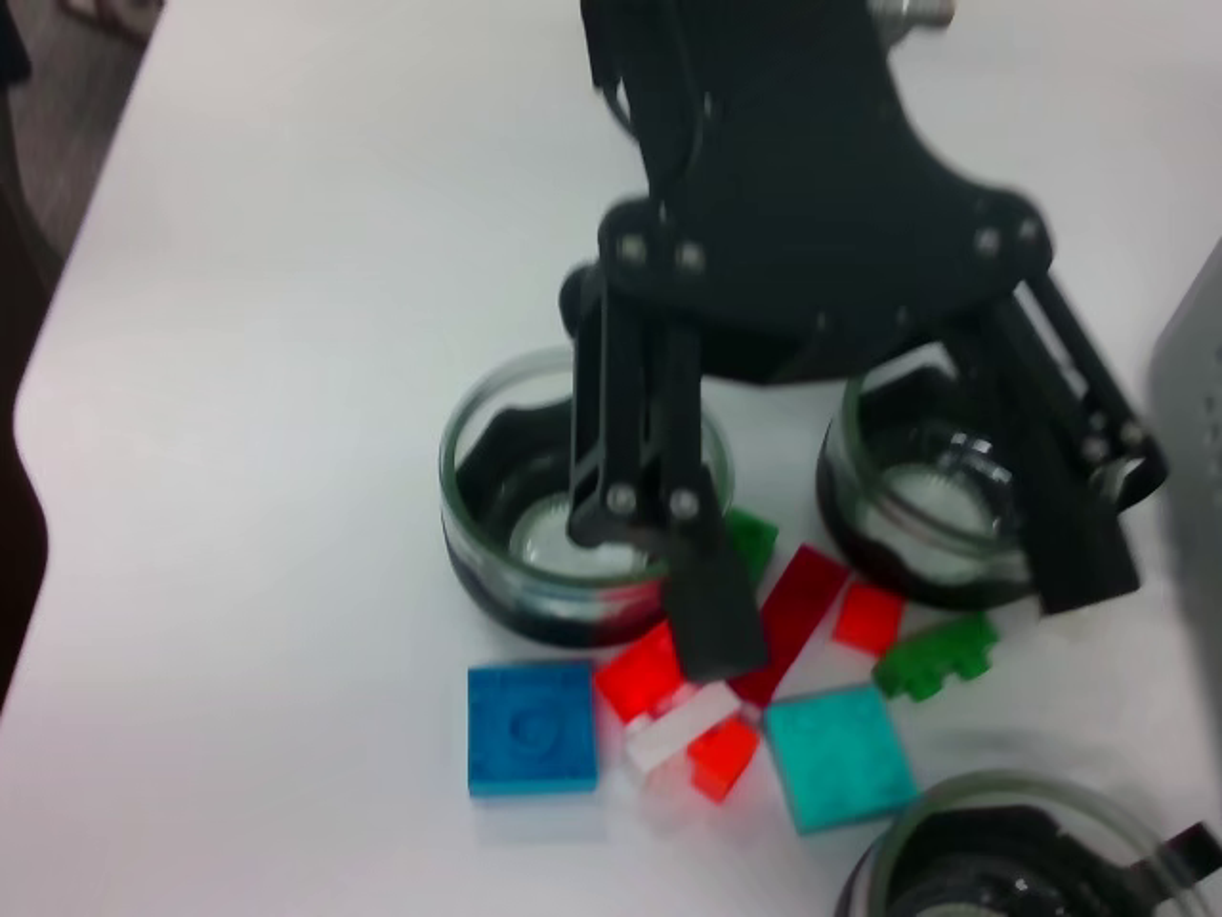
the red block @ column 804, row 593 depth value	31.7cm.
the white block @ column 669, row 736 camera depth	28.6cm.
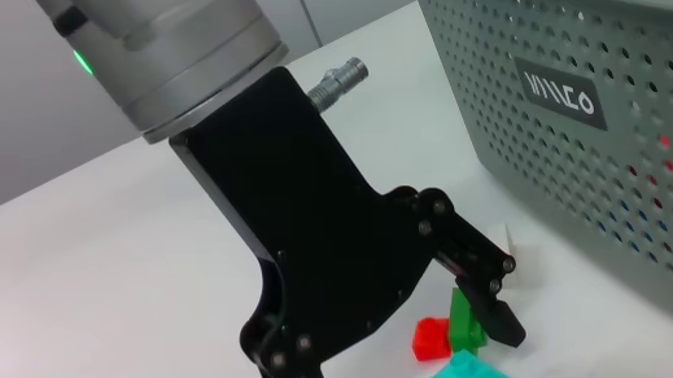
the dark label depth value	30.0cm.
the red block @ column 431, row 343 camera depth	34.6cm.
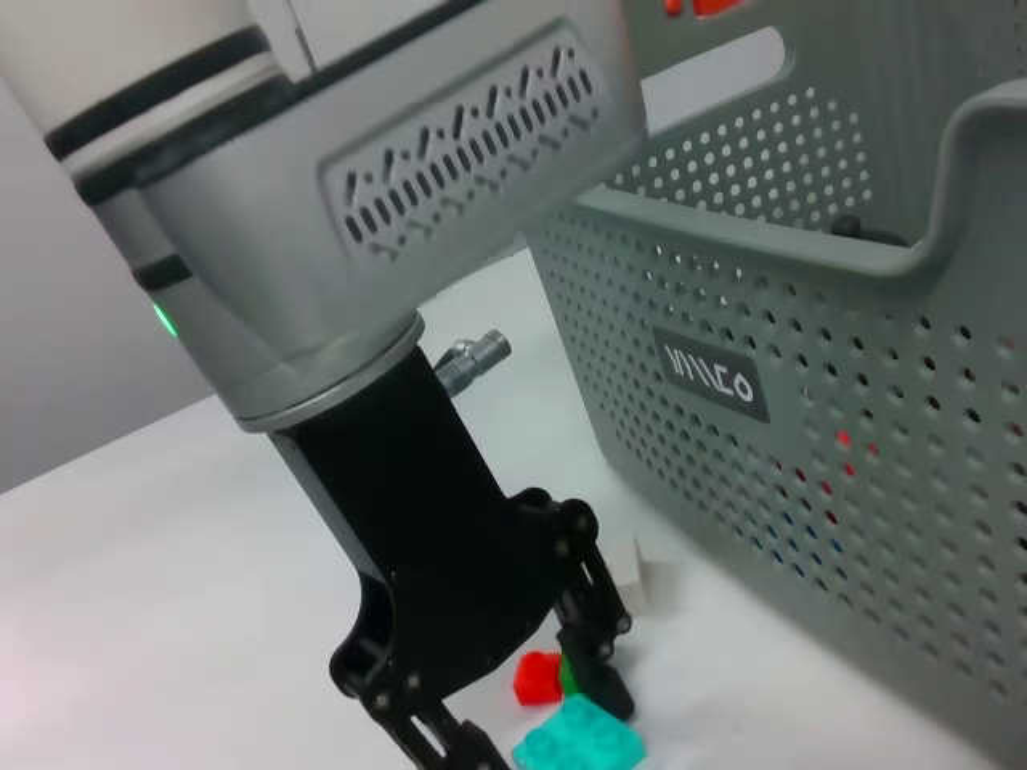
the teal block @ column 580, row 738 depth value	31.3cm.
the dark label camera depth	29.1cm.
